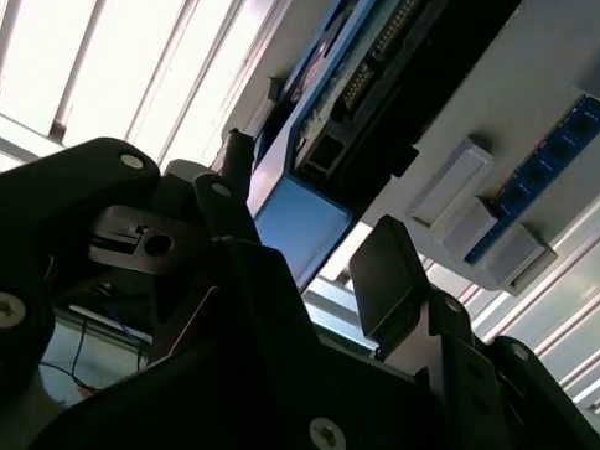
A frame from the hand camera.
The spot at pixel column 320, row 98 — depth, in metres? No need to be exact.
0.15 m.
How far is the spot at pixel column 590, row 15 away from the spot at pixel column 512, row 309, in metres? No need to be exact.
0.19 m.
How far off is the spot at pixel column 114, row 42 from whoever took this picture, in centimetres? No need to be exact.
25 cm.
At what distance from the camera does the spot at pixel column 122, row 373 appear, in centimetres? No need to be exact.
130 cm.
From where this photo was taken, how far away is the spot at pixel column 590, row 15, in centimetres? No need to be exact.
25 cm.
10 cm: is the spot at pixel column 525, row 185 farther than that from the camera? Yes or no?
Yes.
